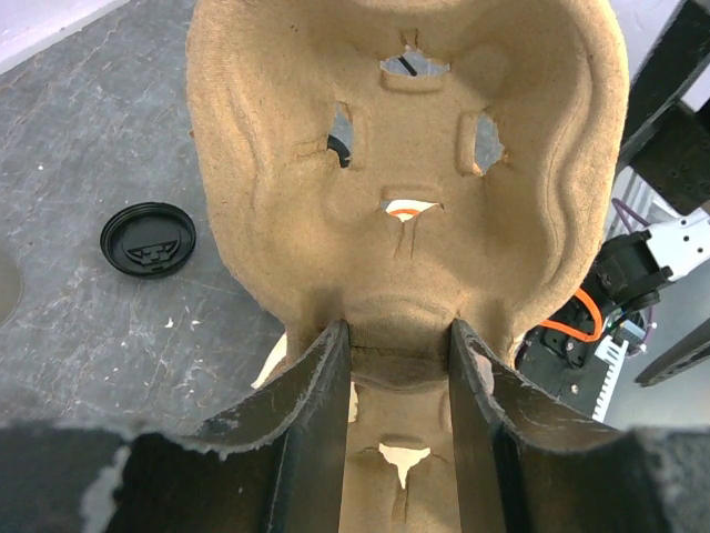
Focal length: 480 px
Operator: The spot at pixel (100,339) — depth, in centimeters? Leave out the unit.
Robot: 50.7
Operator: Who's farther from the camera here, the spot at pixel (137,203) or the spot at pixel (323,365)?
Robot: spot at pixel (137,203)
Operator: Estimate the true distance between the spot at pixel (572,428) and the spot at pixel (137,203). (Unit: centimeters) Leave out the unit.
Robot: 58.6
Operator: What's the straight distance from the spot at pixel (100,339) over to the spot at pixel (61,253), in centimeters? Leave out the unit.
Robot: 10.5
Operator: Which of the two, the spot at pixel (61,253) or the spot at pixel (548,219), is further from the camera?
Robot: spot at pixel (61,253)
Operator: Compute the norm of the vector from the spot at pixel (105,169) to the spot at pixel (323,365). (Unit: centimeters) Leave out the unit.
Robot: 57.1
Operator: What's the distance from my viewpoint to the spot at pixel (105,169), in centimeters? Leave out the unit.
Robot: 58.4
Operator: Tell me how far into the scene the spot at pixel (572,428) sits, measured from the camera. (Unit: centimeters) Leave out the unit.
Robot: 6.6
